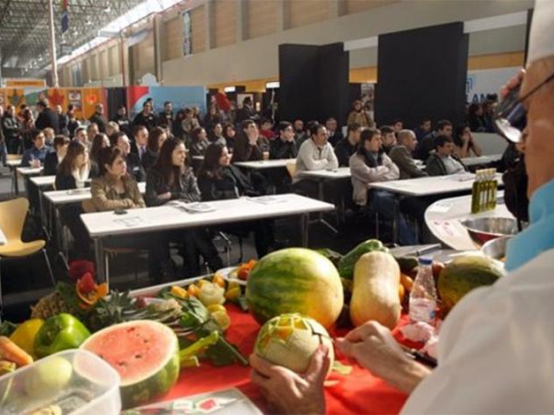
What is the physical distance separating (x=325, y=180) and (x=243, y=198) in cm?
216

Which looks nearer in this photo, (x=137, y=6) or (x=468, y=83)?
(x=468, y=83)

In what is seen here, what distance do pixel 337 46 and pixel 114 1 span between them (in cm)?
1706

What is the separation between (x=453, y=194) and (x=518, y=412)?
5732mm

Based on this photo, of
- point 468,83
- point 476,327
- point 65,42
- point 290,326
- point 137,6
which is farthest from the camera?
point 65,42

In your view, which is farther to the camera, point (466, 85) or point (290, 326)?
point (466, 85)

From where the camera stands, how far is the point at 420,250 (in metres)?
2.16

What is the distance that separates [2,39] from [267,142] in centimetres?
3027

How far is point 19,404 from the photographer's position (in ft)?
3.29

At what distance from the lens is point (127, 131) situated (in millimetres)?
12189

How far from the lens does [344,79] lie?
12.5 m

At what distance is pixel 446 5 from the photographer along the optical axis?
11.6 meters

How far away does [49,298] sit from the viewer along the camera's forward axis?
4.67 feet

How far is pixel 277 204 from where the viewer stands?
4696 millimetres

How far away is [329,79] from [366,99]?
100 inches

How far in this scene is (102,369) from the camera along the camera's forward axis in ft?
3.39

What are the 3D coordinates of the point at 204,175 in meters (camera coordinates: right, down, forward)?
(-0.70, -0.31, 5.28)

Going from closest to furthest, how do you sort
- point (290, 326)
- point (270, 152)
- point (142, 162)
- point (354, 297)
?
point (290, 326)
point (354, 297)
point (142, 162)
point (270, 152)

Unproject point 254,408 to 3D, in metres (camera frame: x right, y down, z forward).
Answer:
(-0.04, 0.39, 1.06)

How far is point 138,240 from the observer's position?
448 cm

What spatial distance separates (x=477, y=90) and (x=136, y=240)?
29.5ft

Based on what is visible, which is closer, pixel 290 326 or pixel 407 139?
pixel 290 326

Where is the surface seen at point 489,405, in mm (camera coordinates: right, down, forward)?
(216, 202, 559)
